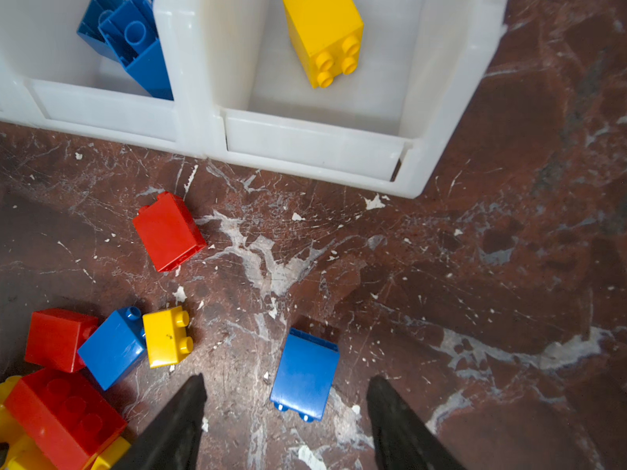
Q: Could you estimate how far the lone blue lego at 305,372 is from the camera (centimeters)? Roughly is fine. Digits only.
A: 15
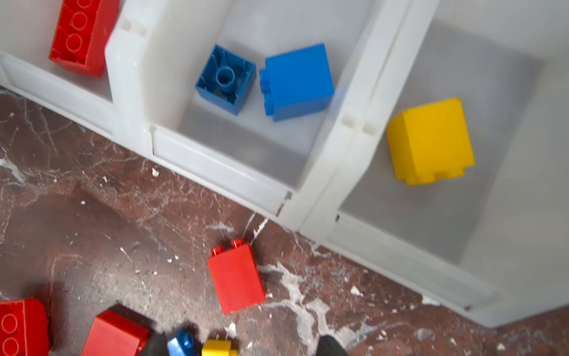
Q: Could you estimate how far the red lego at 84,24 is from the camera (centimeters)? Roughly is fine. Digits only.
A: 20
